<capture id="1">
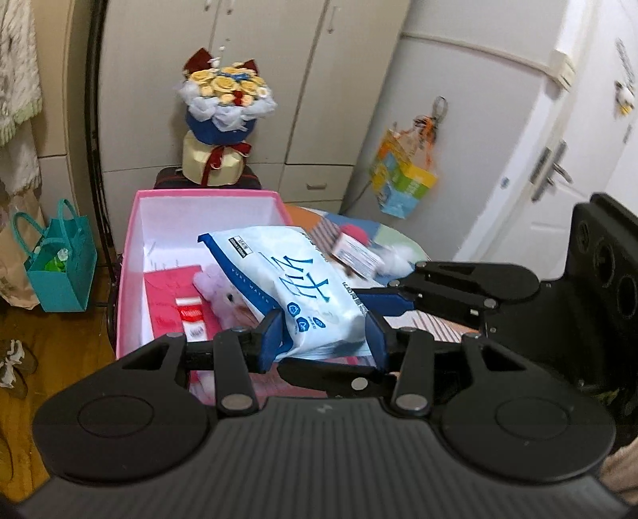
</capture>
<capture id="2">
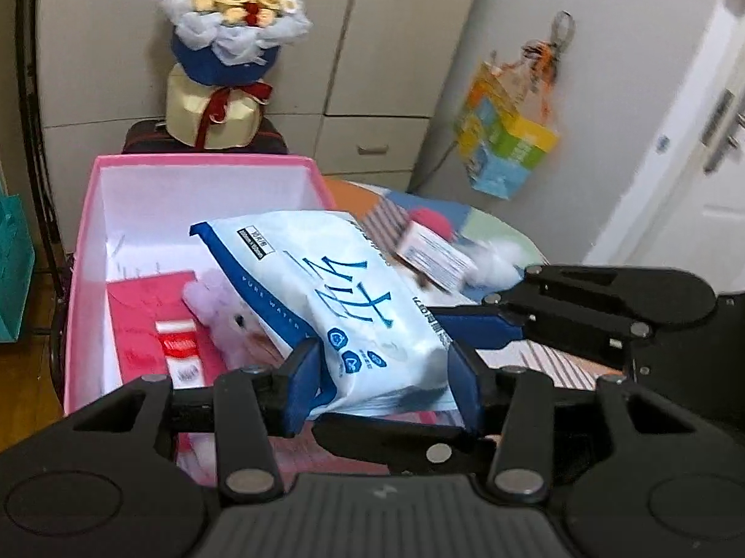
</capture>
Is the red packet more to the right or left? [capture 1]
left
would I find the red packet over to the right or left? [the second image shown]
left
